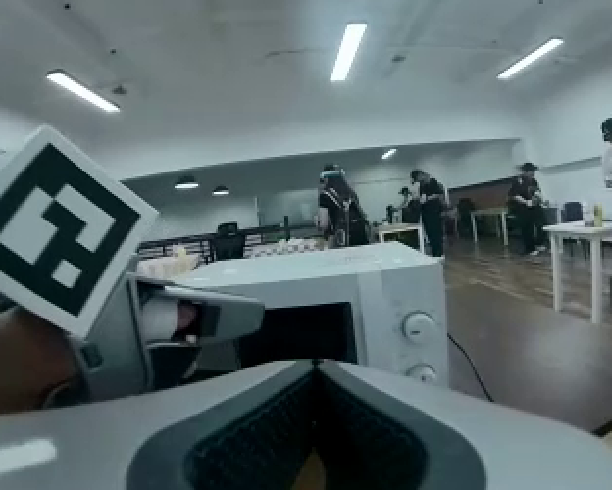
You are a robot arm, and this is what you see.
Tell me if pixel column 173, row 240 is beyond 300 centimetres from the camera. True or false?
True.

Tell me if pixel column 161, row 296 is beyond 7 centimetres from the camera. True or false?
True.

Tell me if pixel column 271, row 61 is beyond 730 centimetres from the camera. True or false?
False.

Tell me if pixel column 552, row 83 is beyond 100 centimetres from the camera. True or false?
True.

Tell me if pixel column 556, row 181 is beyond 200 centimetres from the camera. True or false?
True.

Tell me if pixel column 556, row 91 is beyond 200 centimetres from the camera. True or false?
True.

